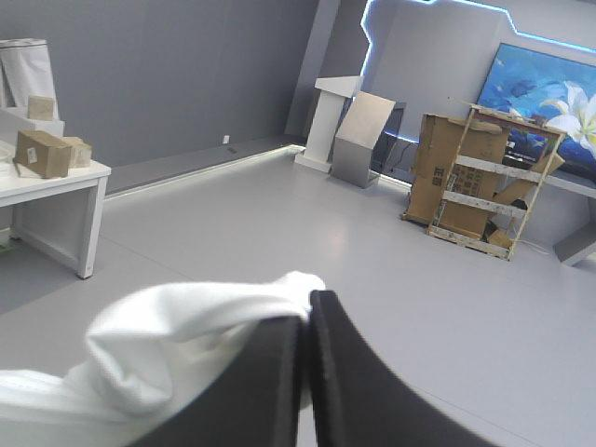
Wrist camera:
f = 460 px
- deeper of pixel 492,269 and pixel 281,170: Pixel 281,170.
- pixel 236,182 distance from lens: 414 cm.
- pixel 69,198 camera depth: 228 cm.
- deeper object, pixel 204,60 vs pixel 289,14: Pixel 289,14.
